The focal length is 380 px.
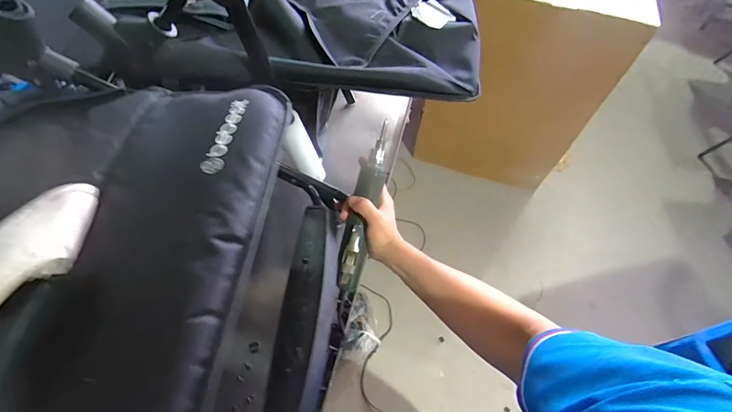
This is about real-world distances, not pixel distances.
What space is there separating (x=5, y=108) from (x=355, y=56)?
0.44m

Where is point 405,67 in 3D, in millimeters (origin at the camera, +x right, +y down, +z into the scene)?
(58, -204, 559)

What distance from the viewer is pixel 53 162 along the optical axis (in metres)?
0.36

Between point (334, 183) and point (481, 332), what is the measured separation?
78.3cm

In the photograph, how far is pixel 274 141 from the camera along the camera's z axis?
1.088 ft

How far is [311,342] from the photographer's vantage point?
429 millimetres

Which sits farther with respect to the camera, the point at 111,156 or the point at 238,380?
the point at 238,380

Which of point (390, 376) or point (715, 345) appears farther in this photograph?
point (390, 376)

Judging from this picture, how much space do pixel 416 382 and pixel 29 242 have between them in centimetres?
143.2

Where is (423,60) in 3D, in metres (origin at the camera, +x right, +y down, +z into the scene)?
(0.087, -0.222, 0.580)

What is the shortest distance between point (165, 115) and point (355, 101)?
29.48 inches

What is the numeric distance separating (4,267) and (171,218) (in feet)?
0.33

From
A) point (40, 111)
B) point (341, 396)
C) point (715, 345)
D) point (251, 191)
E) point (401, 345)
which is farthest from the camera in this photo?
point (401, 345)

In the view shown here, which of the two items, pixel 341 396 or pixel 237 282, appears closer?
pixel 237 282

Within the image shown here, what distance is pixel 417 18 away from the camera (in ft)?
2.04

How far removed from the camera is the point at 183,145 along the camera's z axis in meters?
0.34

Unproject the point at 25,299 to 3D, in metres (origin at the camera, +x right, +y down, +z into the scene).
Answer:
(-0.254, 0.069, 0.283)

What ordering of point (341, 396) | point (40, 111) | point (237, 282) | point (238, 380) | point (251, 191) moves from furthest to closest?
point (341, 396) > point (238, 380) > point (40, 111) > point (251, 191) > point (237, 282)

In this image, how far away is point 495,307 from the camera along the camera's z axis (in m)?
0.45

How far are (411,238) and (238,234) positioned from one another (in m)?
1.47

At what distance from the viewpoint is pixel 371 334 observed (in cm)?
133.6

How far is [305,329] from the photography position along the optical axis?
1.436 ft

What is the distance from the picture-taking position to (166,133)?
0.36 meters
